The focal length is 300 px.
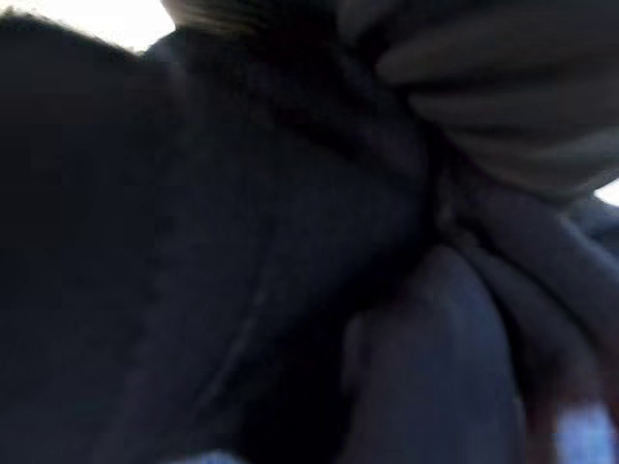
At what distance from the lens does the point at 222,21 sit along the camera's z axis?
2.60 inches

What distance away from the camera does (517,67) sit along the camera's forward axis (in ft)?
0.158

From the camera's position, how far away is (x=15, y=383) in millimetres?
42

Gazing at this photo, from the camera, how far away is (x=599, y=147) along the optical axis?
57 mm

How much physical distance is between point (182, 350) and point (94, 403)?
14 mm

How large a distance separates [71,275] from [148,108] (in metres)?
0.028

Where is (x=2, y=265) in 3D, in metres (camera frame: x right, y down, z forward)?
(-0.043, 0.002, 0.041)

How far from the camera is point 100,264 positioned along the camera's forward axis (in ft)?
0.149

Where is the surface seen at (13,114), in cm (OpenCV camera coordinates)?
(-4.5, -2.0, 4.4)

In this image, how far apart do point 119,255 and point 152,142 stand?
0.061ft

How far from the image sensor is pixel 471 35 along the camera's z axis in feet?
0.154

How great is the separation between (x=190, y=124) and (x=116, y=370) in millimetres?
41

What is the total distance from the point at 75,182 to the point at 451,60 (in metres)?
0.063

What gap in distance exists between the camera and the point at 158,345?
4.9 cm

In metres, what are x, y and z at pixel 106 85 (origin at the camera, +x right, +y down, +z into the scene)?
(-0.033, -0.026, 0.047)

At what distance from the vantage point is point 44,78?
0.046m

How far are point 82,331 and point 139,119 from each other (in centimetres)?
3.4

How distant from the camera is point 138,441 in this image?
0.168 feet
